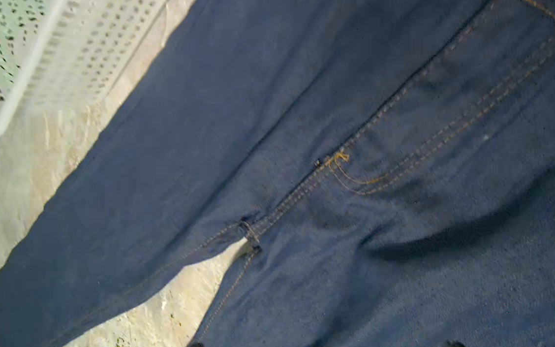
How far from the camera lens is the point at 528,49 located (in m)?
0.177

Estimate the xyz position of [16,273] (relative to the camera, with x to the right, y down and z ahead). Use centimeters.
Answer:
(-41.4, 15.1, 58.3)

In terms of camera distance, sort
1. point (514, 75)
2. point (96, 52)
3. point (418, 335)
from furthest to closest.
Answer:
point (96, 52) → point (418, 335) → point (514, 75)

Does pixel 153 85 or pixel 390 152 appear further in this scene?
pixel 153 85

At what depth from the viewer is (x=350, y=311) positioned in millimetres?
250

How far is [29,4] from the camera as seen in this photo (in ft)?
1.476

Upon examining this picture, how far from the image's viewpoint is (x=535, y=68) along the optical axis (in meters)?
0.175

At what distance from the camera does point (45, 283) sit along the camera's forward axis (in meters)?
0.527

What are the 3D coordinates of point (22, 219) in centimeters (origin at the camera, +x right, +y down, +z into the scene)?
(-39.6, 6.8, 56.9)

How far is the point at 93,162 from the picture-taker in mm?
446

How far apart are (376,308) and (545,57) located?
186mm

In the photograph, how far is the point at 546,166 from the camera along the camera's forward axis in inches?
6.85

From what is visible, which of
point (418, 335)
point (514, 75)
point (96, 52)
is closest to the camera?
point (514, 75)

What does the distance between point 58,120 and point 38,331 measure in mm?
303

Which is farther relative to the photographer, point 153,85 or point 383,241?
point 153,85

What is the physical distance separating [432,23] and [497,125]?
0.075 metres

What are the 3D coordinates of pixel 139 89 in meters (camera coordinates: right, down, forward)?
(-0.150, -0.087, 0.389)

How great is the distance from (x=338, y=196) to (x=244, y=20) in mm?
169

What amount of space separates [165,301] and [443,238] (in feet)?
0.986

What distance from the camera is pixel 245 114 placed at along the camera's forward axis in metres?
0.303

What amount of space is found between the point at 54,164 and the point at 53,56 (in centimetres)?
24.1

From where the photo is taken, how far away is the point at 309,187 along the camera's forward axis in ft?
0.874

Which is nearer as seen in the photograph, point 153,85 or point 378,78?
point 378,78
